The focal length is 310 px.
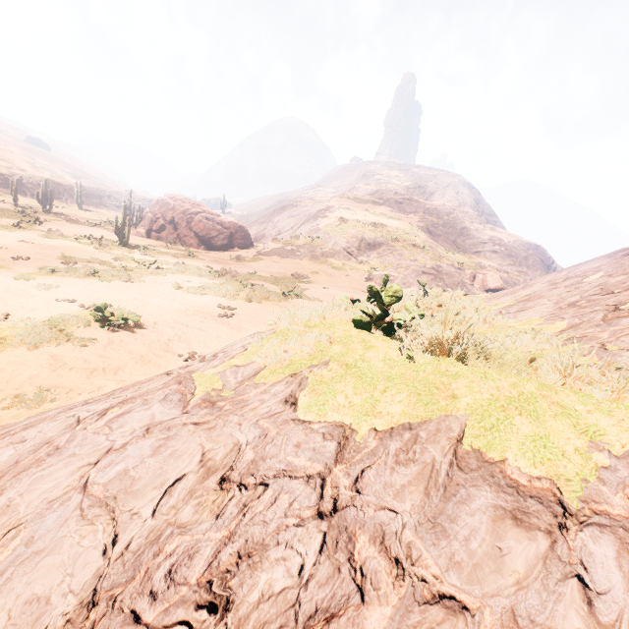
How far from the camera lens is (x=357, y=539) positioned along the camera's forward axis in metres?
1.27

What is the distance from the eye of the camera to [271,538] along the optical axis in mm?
1349

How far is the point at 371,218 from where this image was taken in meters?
46.2

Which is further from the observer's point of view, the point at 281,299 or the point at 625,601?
the point at 281,299

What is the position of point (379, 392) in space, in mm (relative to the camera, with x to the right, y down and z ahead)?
(368, 440, 1771)

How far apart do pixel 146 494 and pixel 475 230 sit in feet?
210

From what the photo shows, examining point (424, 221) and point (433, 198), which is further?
point (433, 198)

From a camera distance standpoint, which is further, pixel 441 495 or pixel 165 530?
pixel 165 530

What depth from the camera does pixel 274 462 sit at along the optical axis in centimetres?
160

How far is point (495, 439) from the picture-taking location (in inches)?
53.9

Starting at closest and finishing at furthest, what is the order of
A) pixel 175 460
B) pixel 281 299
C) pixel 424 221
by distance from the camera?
pixel 175 460, pixel 281 299, pixel 424 221

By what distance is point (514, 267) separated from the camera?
49688mm

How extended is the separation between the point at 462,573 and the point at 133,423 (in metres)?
2.06

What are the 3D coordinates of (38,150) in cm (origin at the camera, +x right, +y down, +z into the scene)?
(-6547, -3886, 7469)

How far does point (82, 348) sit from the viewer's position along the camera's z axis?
7137mm

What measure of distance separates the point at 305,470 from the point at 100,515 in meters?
1.11

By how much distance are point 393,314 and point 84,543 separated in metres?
2.70

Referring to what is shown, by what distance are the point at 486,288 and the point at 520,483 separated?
129ft

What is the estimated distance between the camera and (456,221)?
5691 cm

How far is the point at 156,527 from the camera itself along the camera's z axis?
59.8 inches

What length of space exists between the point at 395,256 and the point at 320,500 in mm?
35084

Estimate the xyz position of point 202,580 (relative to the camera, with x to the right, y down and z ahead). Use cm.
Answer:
(-46, 110, 130)

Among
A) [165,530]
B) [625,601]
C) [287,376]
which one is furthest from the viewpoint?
[287,376]
